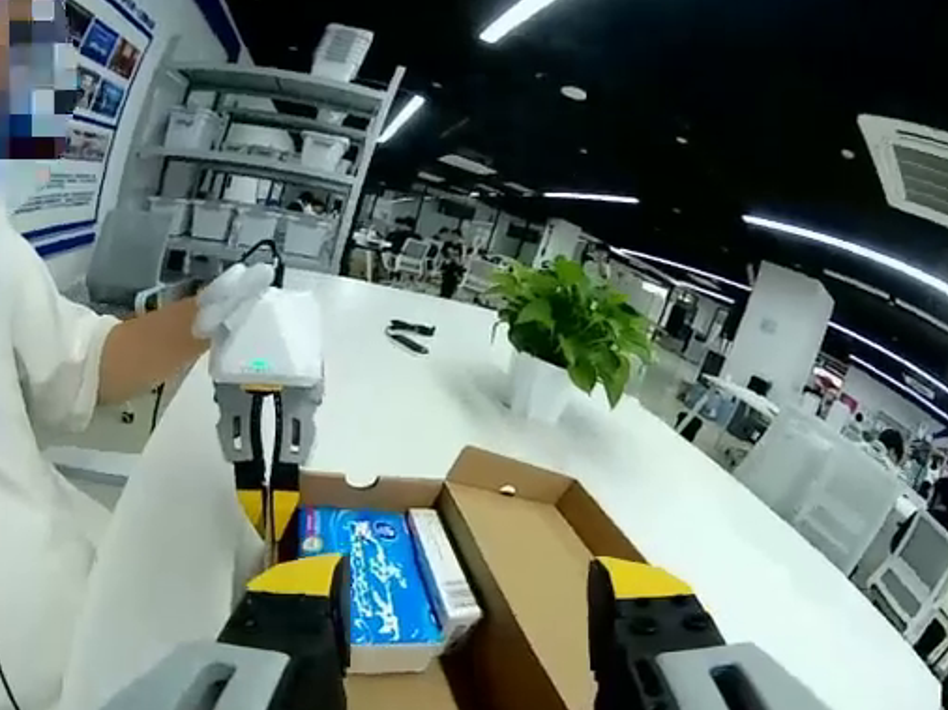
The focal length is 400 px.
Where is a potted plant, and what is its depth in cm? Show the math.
Location: (576, 325)
Endpoints: (561, 257), (583, 390)
Size in the image = √((583 - 561)² + (390 - 257)²) = 135 px
Physical size ≈ 24.6 cm
Distance = focal length · physical size / size in the image = 400 · 24.6 / 135 = 72.9 cm
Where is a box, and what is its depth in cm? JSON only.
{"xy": [529, 555], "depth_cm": 30.3}
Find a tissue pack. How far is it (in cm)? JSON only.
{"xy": [370, 574], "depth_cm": 26.0}
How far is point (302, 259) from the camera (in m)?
2.15
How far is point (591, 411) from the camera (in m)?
0.96
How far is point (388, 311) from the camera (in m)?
1.28
